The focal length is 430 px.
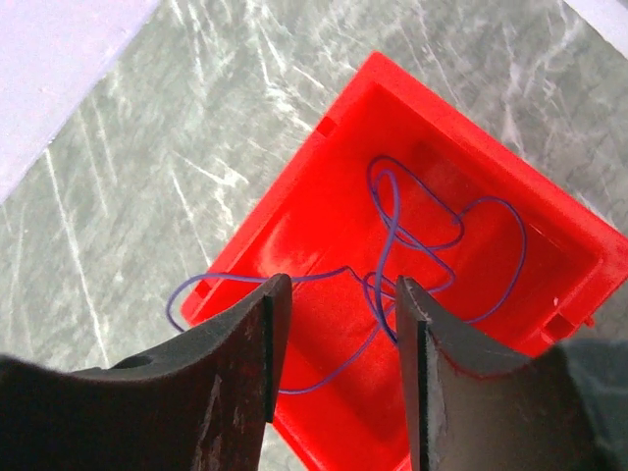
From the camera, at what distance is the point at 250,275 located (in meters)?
0.202

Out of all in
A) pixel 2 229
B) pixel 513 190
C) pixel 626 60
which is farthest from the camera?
pixel 2 229

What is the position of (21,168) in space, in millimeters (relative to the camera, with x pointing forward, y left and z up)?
(376, 240, 56)

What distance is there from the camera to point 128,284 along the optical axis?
0.325 meters

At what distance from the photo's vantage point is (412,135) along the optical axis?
21.9cm

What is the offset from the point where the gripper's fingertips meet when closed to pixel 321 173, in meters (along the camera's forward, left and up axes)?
(0.034, 0.007, 0.045)

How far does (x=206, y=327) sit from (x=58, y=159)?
0.325m

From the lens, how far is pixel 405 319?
121 mm

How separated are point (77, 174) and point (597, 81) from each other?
0.360m

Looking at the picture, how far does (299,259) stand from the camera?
23.5 centimetres

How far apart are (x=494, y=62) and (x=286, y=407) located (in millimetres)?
209

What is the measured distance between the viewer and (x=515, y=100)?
0.685 feet

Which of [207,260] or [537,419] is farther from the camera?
[207,260]

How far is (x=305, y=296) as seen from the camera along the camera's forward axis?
0.846 ft

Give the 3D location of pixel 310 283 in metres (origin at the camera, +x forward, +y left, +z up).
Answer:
(0.256, 0.001, -0.028)

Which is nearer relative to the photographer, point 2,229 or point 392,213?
point 392,213

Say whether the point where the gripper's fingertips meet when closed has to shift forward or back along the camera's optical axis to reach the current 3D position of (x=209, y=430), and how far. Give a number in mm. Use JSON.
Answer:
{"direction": "back", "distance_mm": 72}

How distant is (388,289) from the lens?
23.4 centimetres

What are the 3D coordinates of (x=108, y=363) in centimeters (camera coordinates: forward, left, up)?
(33.2, 15.1, -9.5)

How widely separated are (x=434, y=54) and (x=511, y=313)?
14.5cm

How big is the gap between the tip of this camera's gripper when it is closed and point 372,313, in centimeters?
9.7

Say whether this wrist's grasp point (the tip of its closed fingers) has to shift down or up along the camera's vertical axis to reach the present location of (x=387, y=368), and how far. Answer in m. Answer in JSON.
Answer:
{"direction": "down", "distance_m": 0.056}

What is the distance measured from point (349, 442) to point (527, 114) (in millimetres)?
194

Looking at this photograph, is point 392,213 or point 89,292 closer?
point 392,213

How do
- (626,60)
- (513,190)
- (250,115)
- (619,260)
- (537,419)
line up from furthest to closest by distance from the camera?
(250,115) > (626,60) > (513,190) > (619,260) > (537,419)

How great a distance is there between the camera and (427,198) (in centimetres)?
22.6

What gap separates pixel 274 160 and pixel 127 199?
12.6cm
